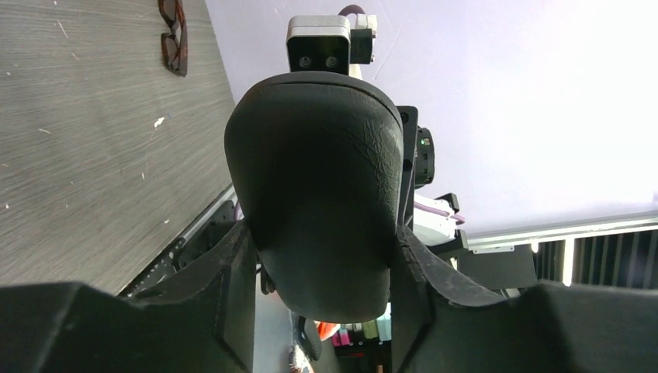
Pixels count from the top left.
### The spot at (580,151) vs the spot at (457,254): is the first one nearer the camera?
Nope

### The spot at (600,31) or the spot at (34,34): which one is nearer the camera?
The spot at (34,34)

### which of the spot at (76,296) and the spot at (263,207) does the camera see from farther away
The spot at (263,207)

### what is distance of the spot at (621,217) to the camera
Around 0.782 metres

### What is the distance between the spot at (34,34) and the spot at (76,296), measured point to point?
Around 0.388 metres

